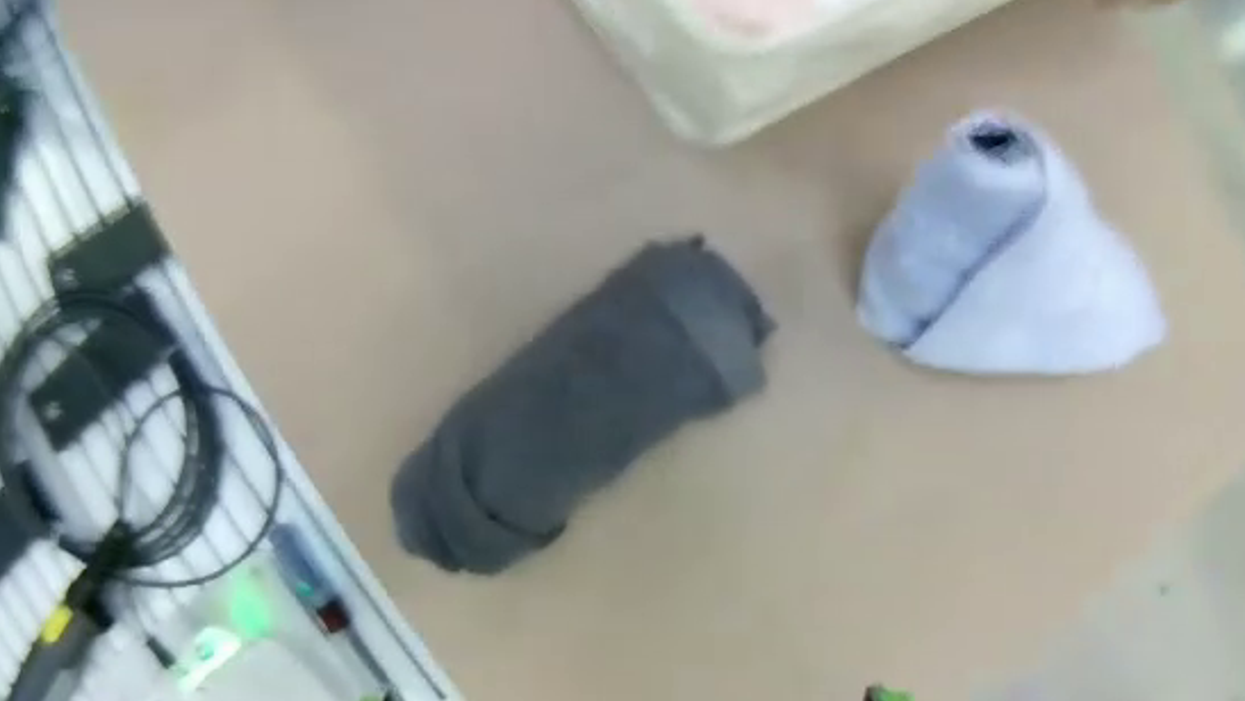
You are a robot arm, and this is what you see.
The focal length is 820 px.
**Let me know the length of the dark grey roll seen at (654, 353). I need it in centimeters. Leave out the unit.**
20.8

